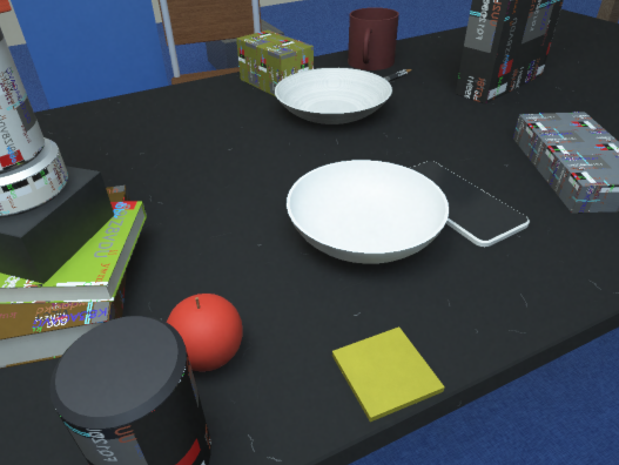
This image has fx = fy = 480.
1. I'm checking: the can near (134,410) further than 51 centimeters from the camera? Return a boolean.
false
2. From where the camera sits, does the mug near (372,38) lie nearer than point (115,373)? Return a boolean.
false
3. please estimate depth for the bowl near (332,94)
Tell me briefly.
The depth at the bowl near (332,94) is 79.9 centimeters.
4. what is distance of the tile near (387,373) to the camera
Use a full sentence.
Looking through the camera, the tile near (387,373) is about 37.6 centimeters away.
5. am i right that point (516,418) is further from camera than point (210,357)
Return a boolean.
true
